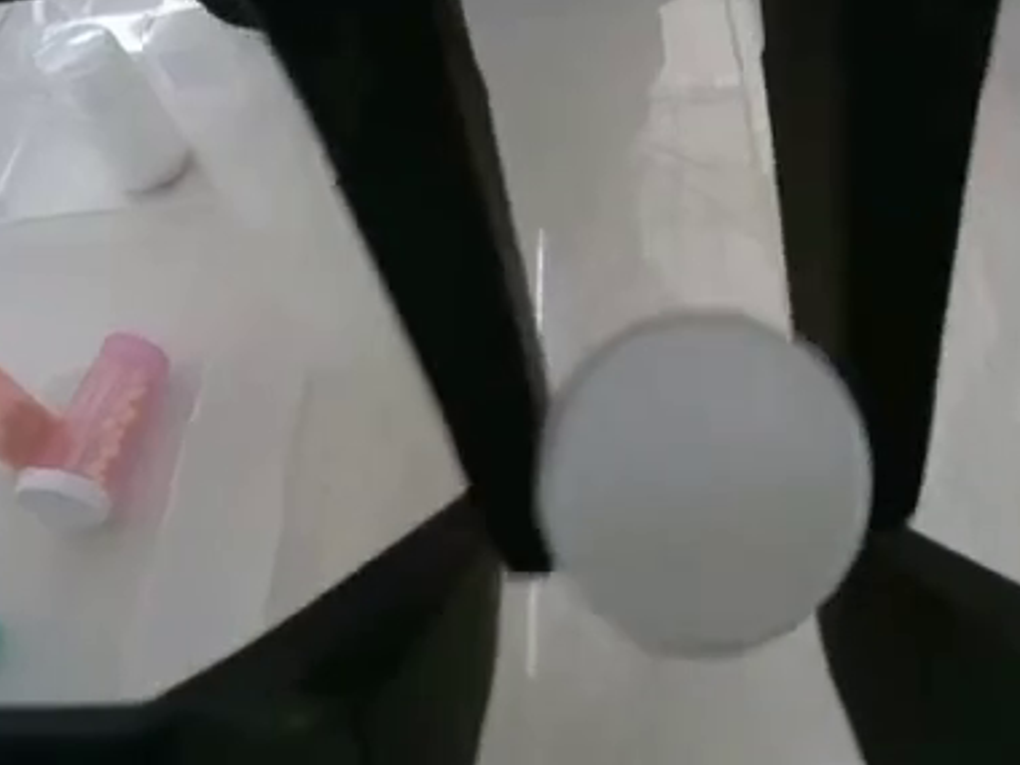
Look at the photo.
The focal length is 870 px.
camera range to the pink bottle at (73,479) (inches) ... 10.4
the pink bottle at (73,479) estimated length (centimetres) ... 6.6
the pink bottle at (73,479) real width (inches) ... 1.0
